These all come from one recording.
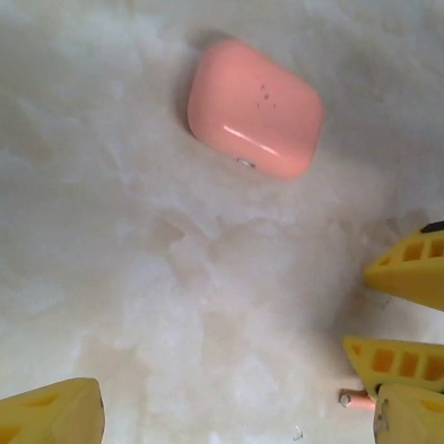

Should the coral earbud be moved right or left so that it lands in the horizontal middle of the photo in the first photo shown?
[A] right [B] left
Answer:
[B]
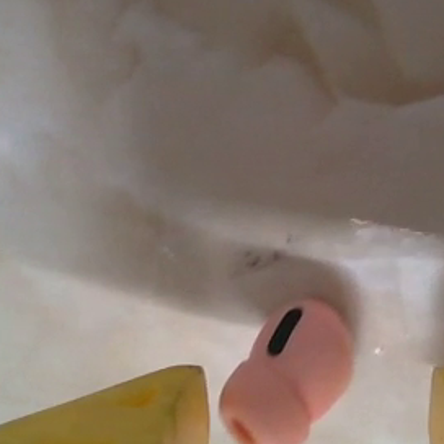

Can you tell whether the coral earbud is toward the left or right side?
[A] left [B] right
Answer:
[B]
